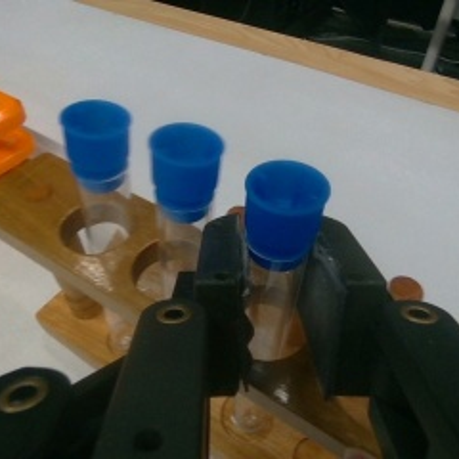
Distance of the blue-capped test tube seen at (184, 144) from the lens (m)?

roughly 0.092 meters

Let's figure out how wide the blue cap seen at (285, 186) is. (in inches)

roughly 0.5 inches

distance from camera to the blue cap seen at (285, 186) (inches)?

roughly 2.9 inches

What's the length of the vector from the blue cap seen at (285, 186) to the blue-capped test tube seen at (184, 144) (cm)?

roughly 2.8 centimeters

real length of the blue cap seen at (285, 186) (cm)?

roughly 2.0 centimeters

